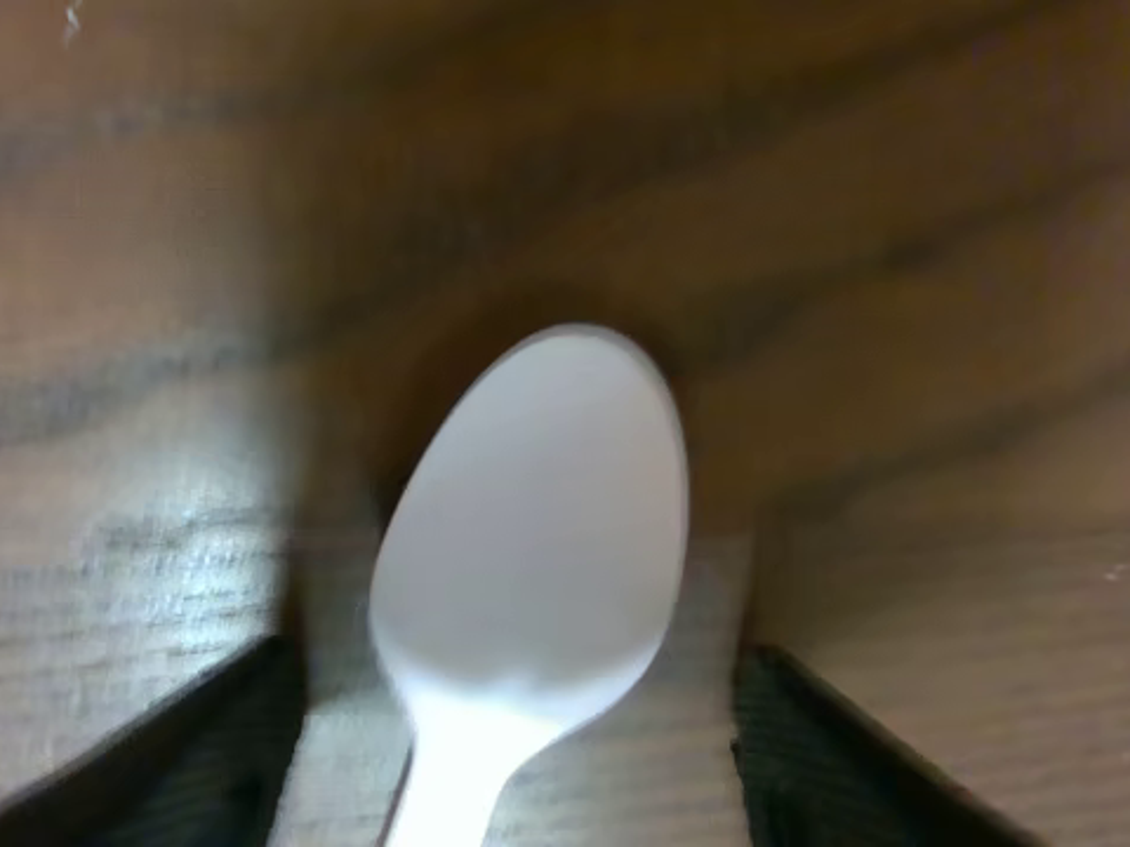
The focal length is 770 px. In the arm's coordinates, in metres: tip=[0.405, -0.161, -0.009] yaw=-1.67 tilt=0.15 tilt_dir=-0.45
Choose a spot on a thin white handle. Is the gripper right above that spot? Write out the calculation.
Thin white handle: pixel (455, 784)
Going straight down, the gripper lands at: (511, 700)
Gap right in the image ≈ -0.008 m
Gap up in the image ≈ -0.014 m
Image right, in the arm's axes = (cos(yaw), sin(yaw)) = (cos(-1.67), sin(-1.67)) = (-0.099, -0.995)
Image up, in the arm's axes = (-sin(yaw), cos(yaw)) = (0.995, -0.099)
Move = gap right × image right + gap up × image up = -0.008 × (-0.099, -0.995) + (-0.014) × (0.995, -0.099) = (-0.013, 0.009) m
New position = tip + move = (0.405, -0.161) + (-0.013, 0.009) = (0.392, -0.152) m
Length of the move = √((-0.013)² + 0.009²) = 0.016 m
Lined up (within 0.02 m)? 0.016 < 0.02, so yes
